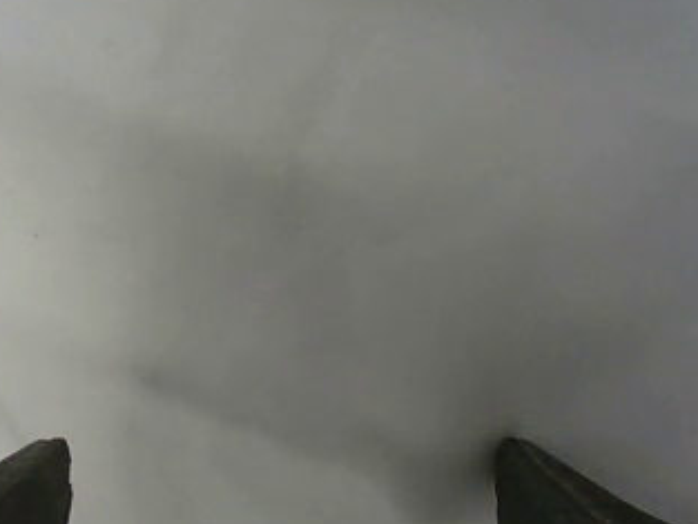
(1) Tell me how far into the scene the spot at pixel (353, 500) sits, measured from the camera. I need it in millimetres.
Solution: The depth is 164 millimetres.
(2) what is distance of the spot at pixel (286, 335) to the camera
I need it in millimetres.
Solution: The camera is 155 millimetres from the spot at pixel (286, 335).
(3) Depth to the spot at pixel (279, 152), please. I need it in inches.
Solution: The spot at pixel (279, 152) sits about 5.7 inches away.
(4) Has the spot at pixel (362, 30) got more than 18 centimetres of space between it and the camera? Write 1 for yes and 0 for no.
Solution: 0
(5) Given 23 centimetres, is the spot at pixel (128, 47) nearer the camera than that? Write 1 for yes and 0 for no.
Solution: 1
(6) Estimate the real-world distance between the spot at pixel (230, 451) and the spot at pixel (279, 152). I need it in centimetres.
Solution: I'd say 6.2 centimetres.
